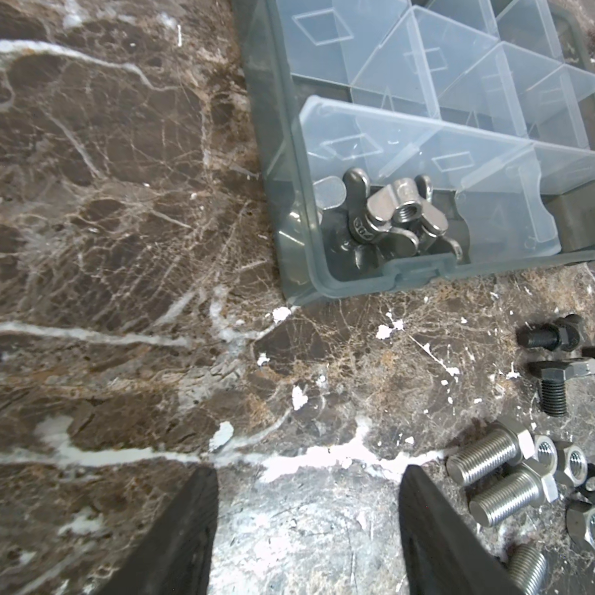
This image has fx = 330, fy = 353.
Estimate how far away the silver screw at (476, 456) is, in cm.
19.4
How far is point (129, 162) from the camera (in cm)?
15.0
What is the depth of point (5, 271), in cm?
12.3
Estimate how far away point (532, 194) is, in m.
0.192
